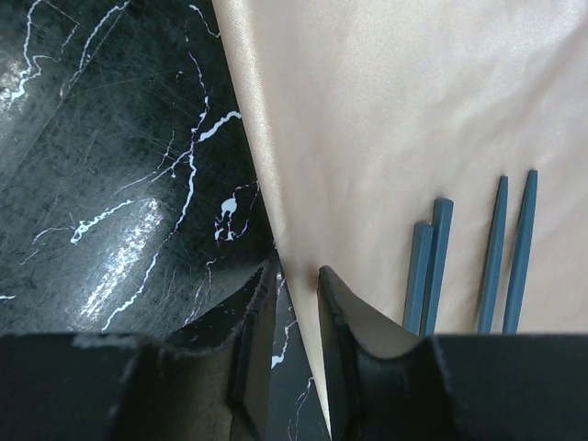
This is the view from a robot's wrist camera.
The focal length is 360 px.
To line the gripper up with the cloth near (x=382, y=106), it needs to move four centimetres to the right.
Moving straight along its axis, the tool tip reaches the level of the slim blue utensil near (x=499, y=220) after four centimetres.
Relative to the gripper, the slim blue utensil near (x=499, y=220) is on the right.
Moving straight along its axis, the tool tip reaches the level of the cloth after five centimetres.
